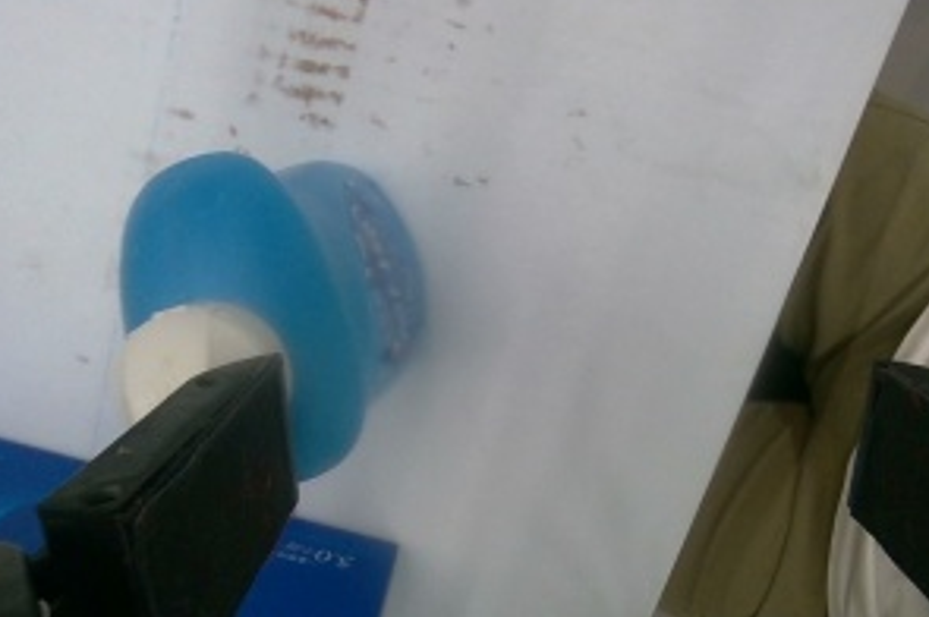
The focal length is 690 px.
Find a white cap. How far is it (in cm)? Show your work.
Location: (199, 335)
Opposite edges: (125, 377), (252, 315)
Size in pixels = √((252 - 125)² + (377 - 315)²) = 141 px
Real size ≈ 2.6 cm
Depth = focal length · real size / size in pixels = 690 · 2.6 / 141 = 12.7 cm
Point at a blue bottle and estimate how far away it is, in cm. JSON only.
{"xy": [269, 256], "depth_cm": 15.7}
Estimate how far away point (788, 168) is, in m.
0.316
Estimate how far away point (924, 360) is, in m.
0.418
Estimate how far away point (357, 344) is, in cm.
17.2
